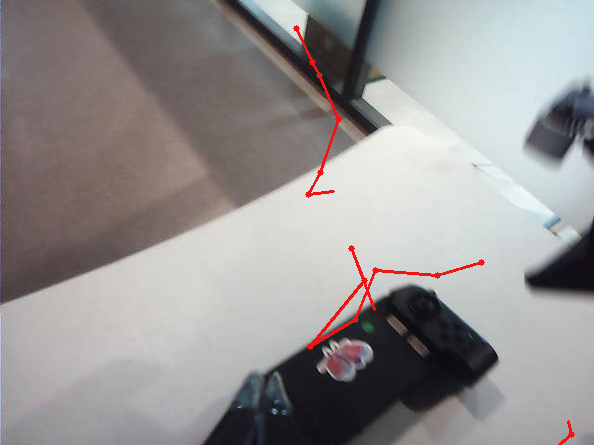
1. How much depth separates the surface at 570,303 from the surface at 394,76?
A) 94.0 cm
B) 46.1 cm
A) 94.0 cm
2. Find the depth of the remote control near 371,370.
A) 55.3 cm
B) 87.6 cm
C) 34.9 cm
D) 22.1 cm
C) 34.9 cm
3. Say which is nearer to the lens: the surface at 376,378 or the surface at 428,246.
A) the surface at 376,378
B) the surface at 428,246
A) the surface at 376,378
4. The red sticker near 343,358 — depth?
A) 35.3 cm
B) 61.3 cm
A) 35.3 cm
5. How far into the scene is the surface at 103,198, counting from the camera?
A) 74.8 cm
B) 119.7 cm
B) 119.7 cm
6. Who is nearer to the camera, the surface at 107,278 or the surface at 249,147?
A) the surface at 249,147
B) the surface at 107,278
B) the surface at 107,278
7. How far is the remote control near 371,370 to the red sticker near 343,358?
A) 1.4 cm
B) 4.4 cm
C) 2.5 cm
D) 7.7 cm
C) 2.5 cm
